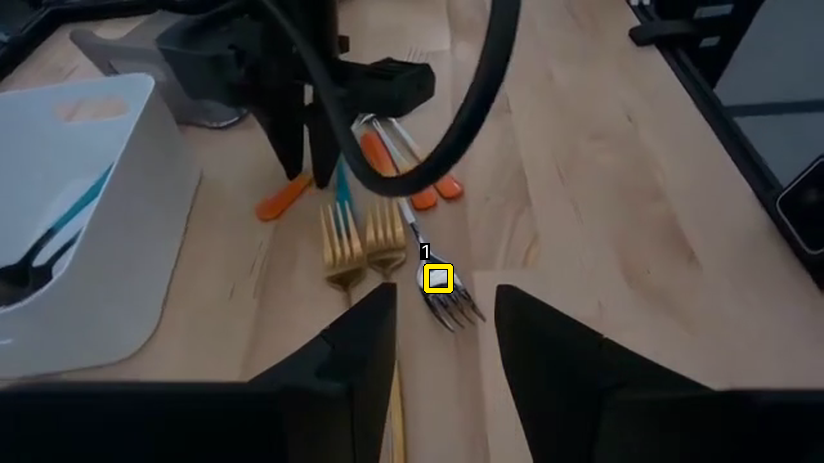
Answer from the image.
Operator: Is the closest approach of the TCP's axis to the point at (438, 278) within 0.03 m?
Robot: No
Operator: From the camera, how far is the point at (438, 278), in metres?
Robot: 0.265
